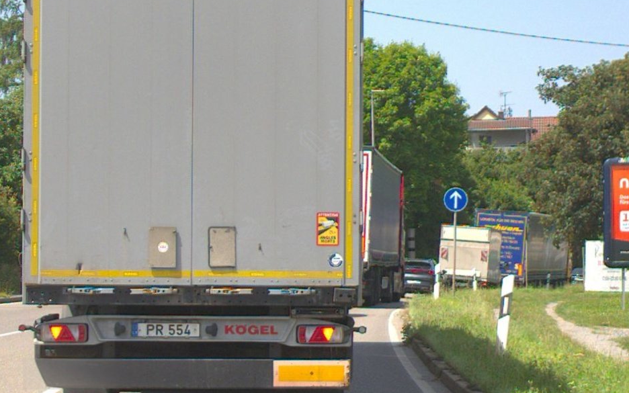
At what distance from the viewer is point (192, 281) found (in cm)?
1692

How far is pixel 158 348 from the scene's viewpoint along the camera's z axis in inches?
704

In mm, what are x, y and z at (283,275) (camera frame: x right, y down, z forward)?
(-229, 575, 16902)

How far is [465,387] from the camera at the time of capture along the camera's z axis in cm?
2368

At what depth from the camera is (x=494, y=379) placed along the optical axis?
21474mm

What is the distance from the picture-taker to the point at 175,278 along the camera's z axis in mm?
16827

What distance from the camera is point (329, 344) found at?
17010mm

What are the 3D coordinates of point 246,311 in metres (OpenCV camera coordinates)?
(-0.60, 1.01, 20.34)

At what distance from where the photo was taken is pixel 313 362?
17.2 m

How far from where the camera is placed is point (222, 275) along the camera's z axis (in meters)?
16.9

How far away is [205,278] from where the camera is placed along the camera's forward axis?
16827mm
